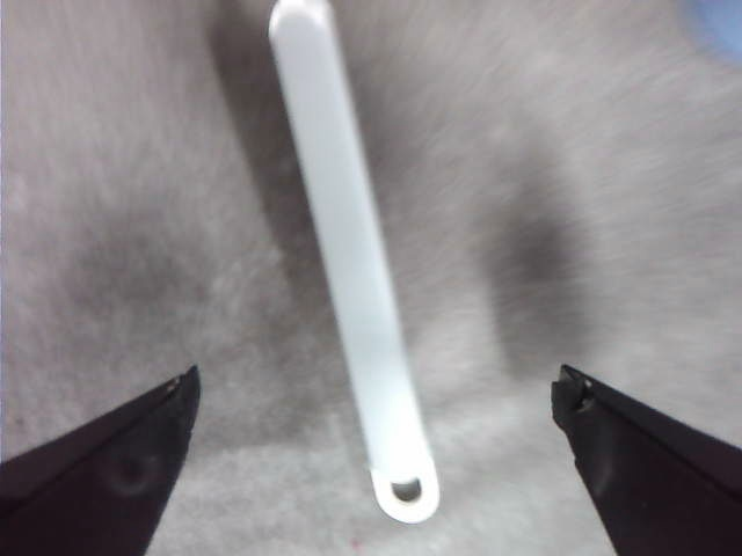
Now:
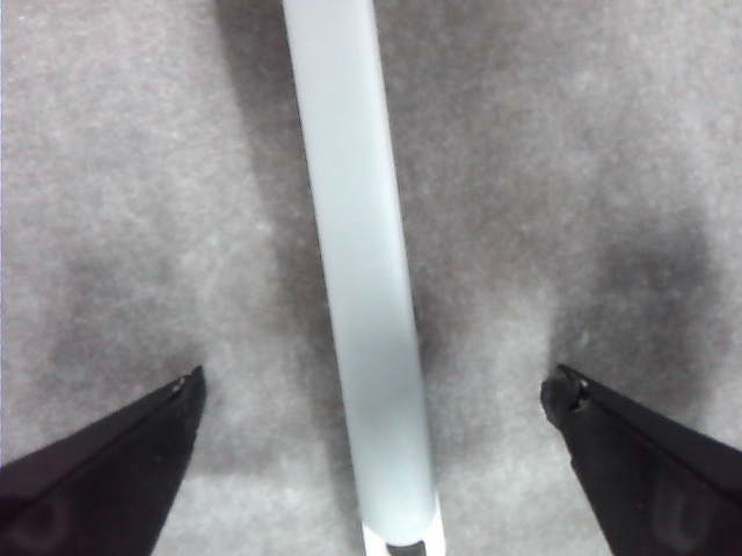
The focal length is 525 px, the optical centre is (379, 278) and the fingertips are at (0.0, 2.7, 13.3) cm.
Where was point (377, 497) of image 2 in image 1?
[380, 445]
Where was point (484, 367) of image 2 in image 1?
[451, 345]
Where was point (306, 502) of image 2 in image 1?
[326, 461]
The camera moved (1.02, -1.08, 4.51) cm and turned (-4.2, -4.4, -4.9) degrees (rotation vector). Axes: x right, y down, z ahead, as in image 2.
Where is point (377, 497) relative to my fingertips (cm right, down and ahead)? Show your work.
Match in image 1: (380, 445)
Lens distortion: small
With the camera's turn undone = (380, 445) rotated by (4.2, 4.4, 4.9) degrees = (408, 405)
Disparity in y = 405 - 497 = -92 px
Pixels from centre = 405 - 278 = 127 px
Depth = (focal length * move down - pixels from centre * move ahead) / disparity = (525 * (-1.08) - 127 * 4.51) / (-92) = (-567 - 572.77) / (-92) = -1139.77 / (-92) = 12.4 cm
Right of the camera = (x - centre x) * depth / focal length = (377 - 379) * 12.4 / 525 = 0.0 cm
Down from the camera = (y - centre y) * depth / focal length = (497 - 278) * 12.4 / 525 = 5.2 cm
Offset = (right, down, depth) - fingertips = (0.0, 5.2, 12.4) - (0.0, 2.7, 13.3) = (0.0, 2.5, -0.9) cm
If I closed now, would that point be between the fingertips? no
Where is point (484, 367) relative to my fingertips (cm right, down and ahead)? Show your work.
Match in image 1: (451, 345)
Lens distortion: small
With the camera's turn undone = (451, 345) rotated by (4.2, 4.4, 4.9) degrees = (487, 314)
Disparity in y = 314 - 367 = -53 px
Pixels from centre = 314 - 278 = 36 px
Depth = (focal length * move down - pixels from centre * move ahead) / disparity = (525 * (-1.08) - 36 * 4.51) / (-53) = (-567 - 162.36) / (-53) = -729.36 / (-53) = 13.8 cm
Right of the camera = (x - centre x) * depth / focal length = (484 - 379) * 13.8 / 525 = 2.8 cm
Down from the camera = (y - centre y) * depth / focal length = (367 - 278) * 13.8 / 525 = 2.3 cm
Offset = (right, down, depth) - fingertips = (2.8, 2.3, 13.8) - (0.0, 2.7, 13.3) = (2.8, -0.4, 0.5) cm
If I closed now, would that point be between the fingertips? maybe
